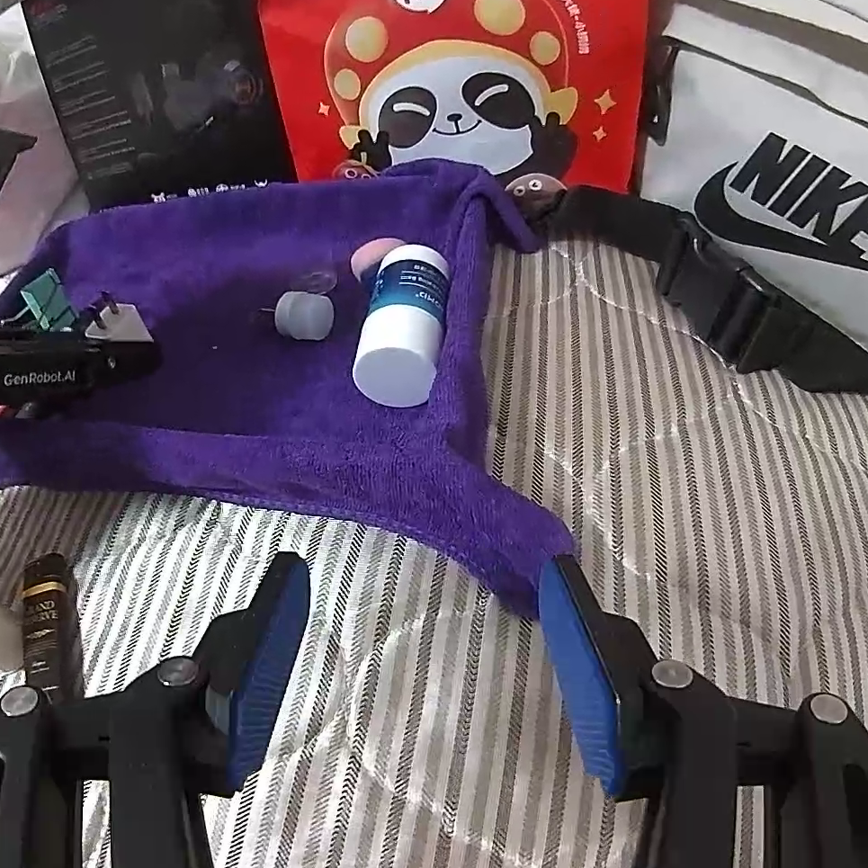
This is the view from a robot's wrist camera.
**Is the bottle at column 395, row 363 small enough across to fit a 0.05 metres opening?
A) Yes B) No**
A)

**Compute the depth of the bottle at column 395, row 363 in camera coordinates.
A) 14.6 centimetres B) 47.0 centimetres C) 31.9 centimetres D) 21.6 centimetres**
D)

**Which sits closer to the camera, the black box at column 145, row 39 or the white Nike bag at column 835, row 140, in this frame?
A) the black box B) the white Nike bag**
B)

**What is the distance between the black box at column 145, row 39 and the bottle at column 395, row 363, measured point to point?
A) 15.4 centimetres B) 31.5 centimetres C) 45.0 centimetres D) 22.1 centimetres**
B)

